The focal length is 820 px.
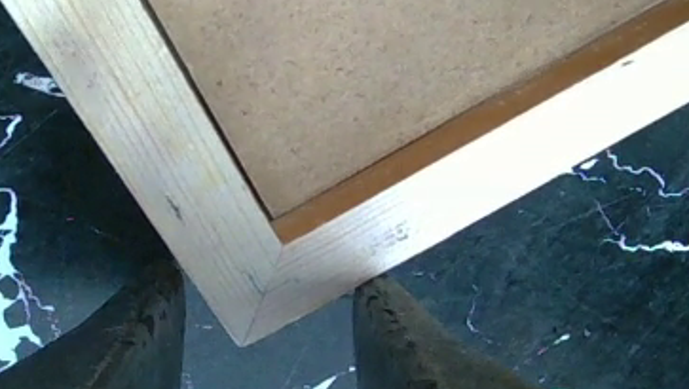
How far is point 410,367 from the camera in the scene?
95mm

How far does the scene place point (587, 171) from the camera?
0.556 ft

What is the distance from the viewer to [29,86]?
0.12 meters

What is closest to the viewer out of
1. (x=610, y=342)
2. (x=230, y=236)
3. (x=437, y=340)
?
(x=437, y=340)

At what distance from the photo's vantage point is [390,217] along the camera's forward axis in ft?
0.44

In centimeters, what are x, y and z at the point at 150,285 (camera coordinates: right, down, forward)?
(-3.0, 1.4, 12.7)

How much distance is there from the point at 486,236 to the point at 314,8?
0.07 meters

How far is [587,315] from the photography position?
19.2cm

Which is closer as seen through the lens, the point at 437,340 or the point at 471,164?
the point at 437,340

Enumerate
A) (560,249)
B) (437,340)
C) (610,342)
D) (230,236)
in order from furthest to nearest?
(610,342), (560,249), (230,236), (437,340)

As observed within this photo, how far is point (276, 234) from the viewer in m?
0.13

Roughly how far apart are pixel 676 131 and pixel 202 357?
0.349 ft

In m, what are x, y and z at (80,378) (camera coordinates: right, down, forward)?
(-0.029, 0.020, 0.088)

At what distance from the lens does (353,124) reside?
0.13m

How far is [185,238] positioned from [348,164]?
1.16 inches

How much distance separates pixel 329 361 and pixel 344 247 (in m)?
0.04

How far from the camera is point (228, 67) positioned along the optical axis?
120 millimetres

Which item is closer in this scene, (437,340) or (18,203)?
(437,340)

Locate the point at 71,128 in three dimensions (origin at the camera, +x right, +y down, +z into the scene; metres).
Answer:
(-0.044, -0.011, 0.128)

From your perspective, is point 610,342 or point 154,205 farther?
point 610,342

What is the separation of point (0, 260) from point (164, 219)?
0.114ft

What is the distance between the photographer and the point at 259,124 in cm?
12.6
